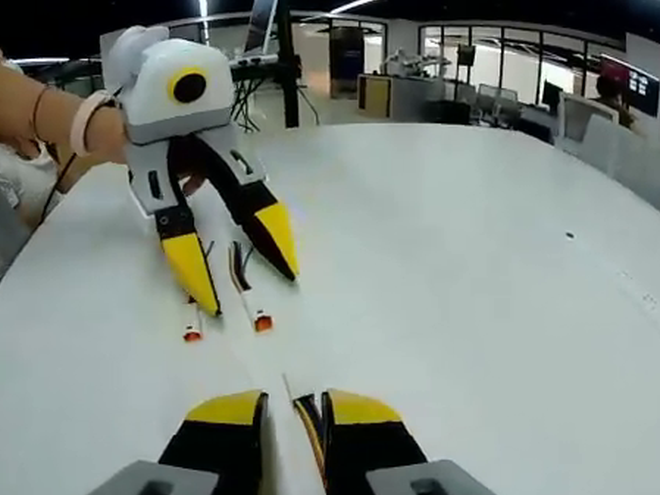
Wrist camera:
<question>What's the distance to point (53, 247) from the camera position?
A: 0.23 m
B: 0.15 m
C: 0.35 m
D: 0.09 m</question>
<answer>A</answer>
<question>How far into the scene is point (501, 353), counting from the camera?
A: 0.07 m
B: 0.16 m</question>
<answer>B</answer>
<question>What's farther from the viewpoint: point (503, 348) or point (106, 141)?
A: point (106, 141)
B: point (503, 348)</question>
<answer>A</answer>
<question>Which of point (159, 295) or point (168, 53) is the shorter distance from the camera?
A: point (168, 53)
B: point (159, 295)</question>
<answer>A</answer>
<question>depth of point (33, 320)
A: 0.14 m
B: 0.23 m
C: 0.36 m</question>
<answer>A</answer>
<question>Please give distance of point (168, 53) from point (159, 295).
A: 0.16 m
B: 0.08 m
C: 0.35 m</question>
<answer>A</answer>
